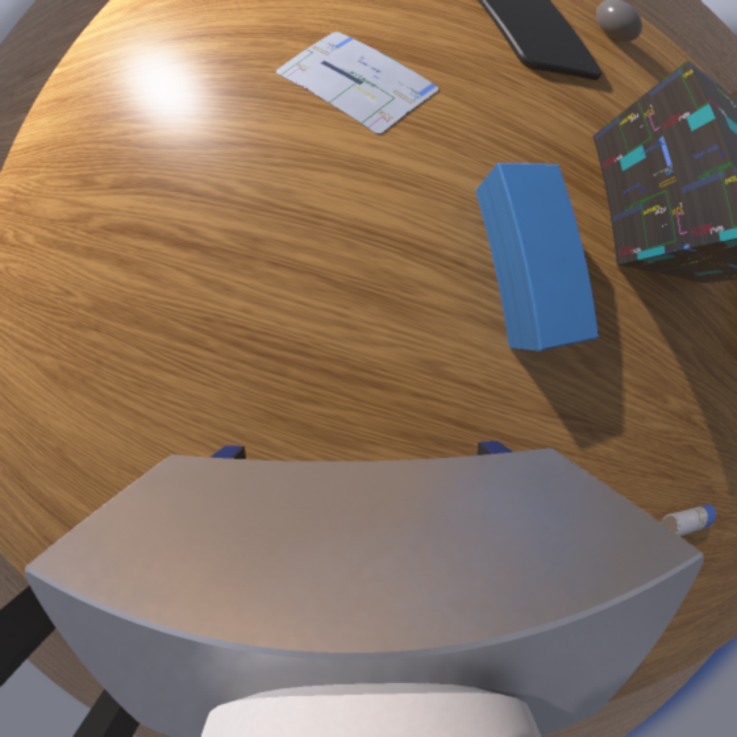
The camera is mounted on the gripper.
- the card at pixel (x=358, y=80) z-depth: 14 cm.
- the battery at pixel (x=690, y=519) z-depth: 16 cm.
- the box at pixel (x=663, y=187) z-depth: 10 cm.
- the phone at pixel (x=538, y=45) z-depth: 13 cm.
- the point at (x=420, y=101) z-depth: 14 cm.
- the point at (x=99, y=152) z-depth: 14 cm.
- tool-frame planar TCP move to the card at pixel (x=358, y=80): Left 0 cm, then up 20 cm.
